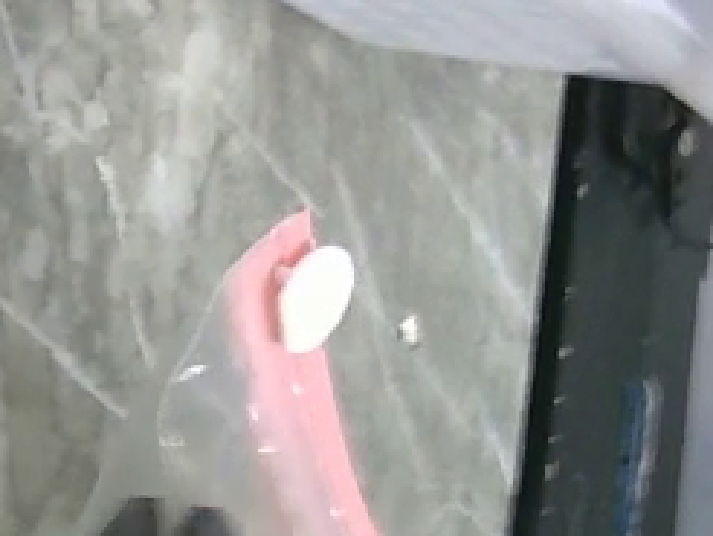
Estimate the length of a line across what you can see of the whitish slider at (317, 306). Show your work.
Physical size ~ 1.4 cm
Edges: (317, 247), (317, 346)
Apparent size = 346 - 247 = 99 px
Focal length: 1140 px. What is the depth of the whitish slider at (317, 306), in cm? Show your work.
Distance = focal length * physical size / apparent size = 1140 * 1.4 / 99 = 16.1 cm
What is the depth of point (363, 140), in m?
0.301
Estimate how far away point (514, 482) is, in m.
0.371
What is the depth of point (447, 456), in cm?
33.8
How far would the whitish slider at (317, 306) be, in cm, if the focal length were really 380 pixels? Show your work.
Distance = focal length * physical size / apparent size = 380 * 1.4 / 99 = 5.4 cm
